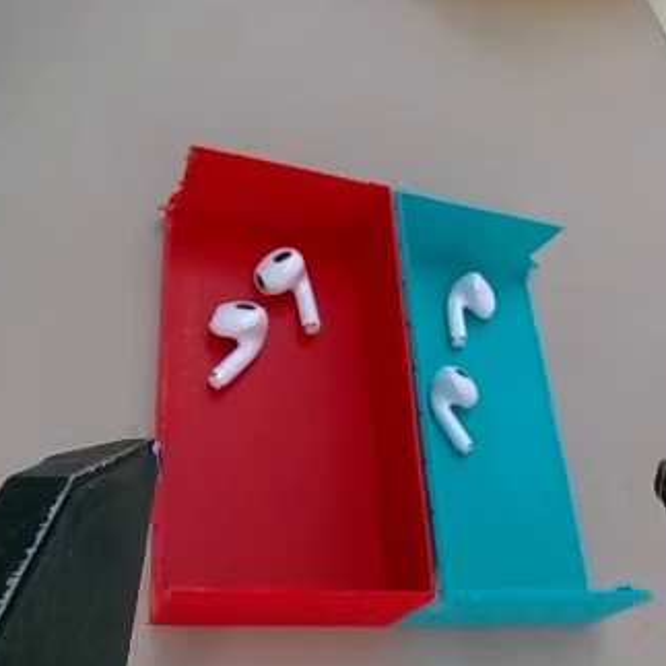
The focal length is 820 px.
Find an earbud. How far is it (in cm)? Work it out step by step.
Position in the image: (279, 275)
Opposite edges: (264, 256), (317, 306)
Size in the image = √((317 - 264)² + (306 - 256)²) = 73 px
Real size ≈ 2.5 cm
Depth = focal length × real size / size in the image = 820 × 2.5 / 73 = 28.1 cm
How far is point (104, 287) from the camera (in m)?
0.272
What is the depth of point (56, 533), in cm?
6.9
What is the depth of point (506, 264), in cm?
33.8
